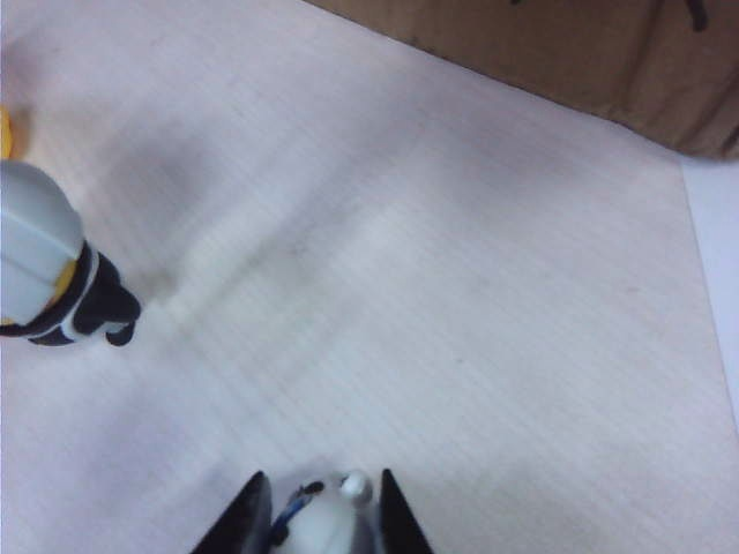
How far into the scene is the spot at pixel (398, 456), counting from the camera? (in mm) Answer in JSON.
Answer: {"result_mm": 125}
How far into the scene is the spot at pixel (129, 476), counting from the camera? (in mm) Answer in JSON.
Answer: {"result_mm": 130}
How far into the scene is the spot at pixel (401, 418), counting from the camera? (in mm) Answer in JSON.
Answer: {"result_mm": 129}
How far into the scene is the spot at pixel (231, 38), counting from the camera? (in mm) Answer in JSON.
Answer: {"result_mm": 188}
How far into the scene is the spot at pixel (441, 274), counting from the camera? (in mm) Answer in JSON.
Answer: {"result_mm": 143}
